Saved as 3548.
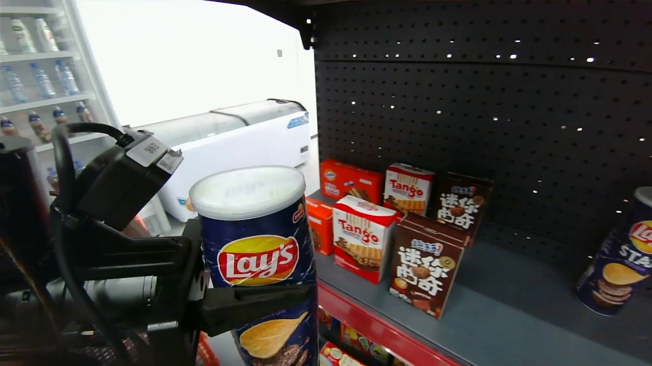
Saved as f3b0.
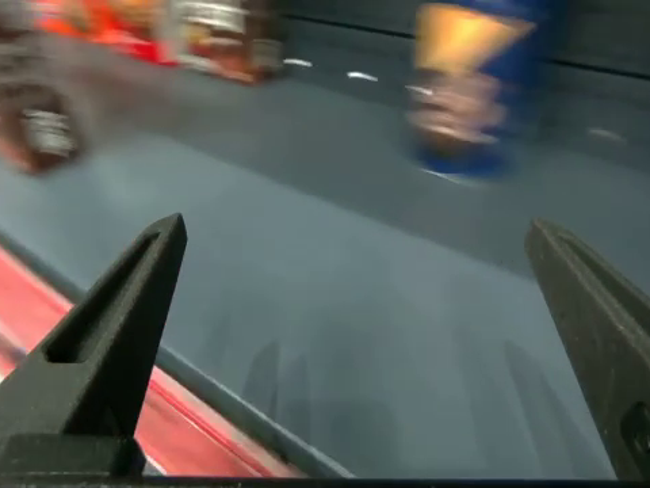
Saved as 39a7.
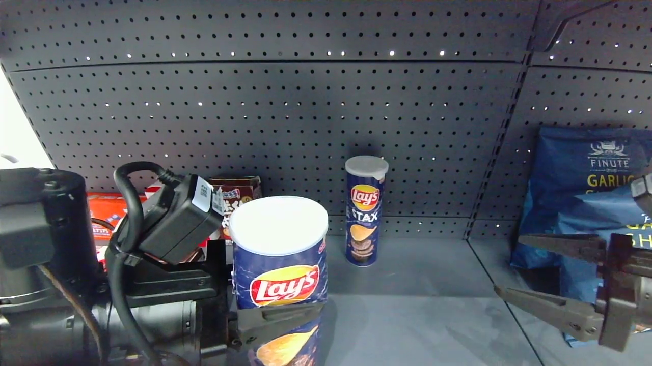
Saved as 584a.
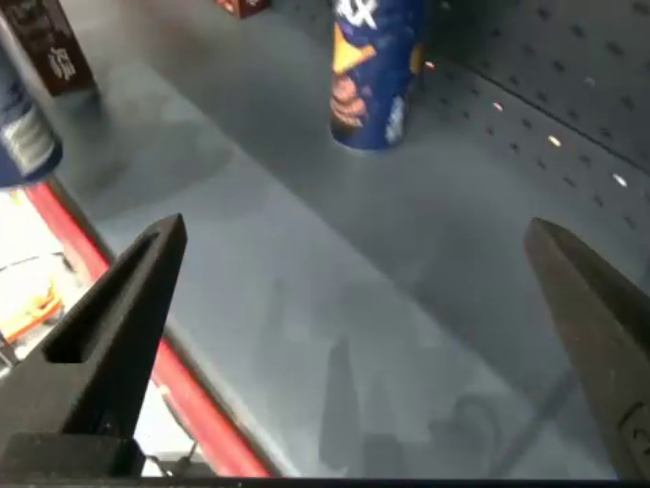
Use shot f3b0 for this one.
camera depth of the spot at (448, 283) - 9.0 in
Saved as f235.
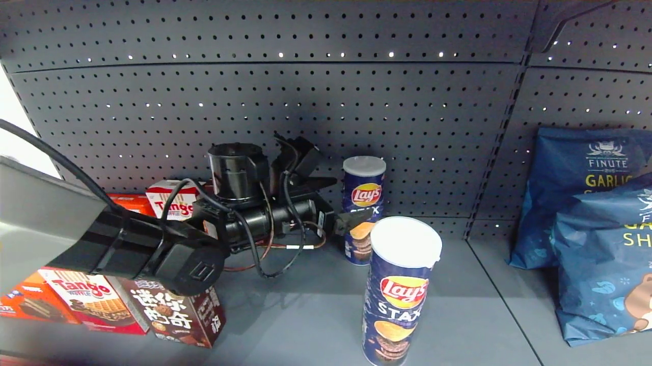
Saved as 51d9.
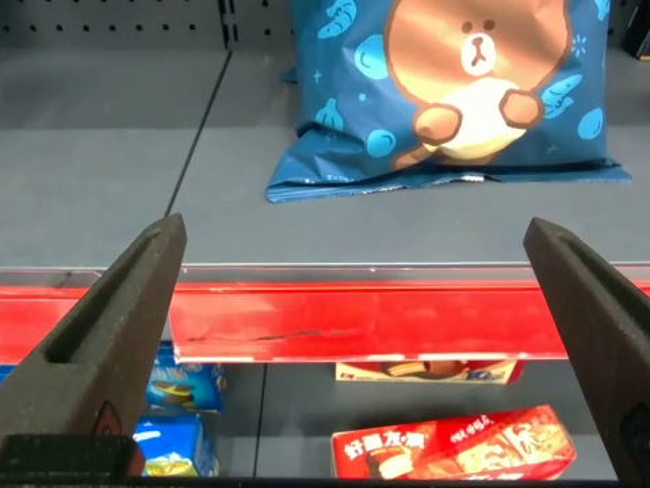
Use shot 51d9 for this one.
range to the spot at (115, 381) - 3.2 in
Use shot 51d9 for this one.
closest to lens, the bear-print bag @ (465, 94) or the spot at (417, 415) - the bear-print bag @ (465, 94)
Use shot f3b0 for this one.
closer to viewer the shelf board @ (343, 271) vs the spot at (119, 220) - the shelf board @ (343, 271)
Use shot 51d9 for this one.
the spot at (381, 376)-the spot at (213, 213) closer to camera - the spot at (213, 213)
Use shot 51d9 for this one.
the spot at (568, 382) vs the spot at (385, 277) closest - the spot at (385, 277)
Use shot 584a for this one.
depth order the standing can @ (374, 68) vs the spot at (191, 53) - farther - the spot at (191, 53)
